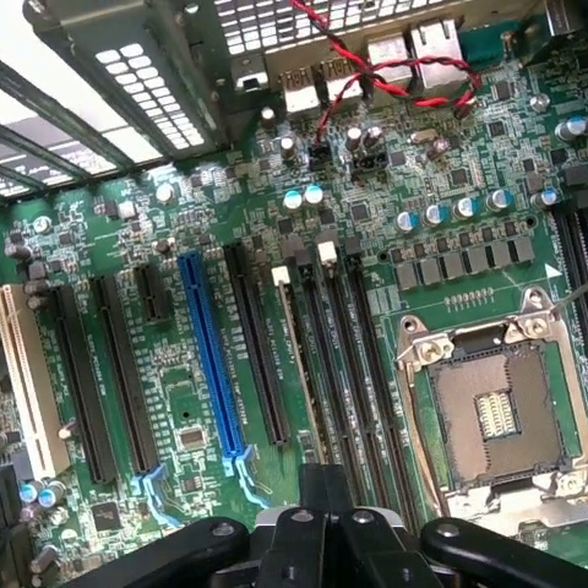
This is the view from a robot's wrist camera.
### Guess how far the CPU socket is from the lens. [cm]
21.3

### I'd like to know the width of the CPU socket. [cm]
7.9

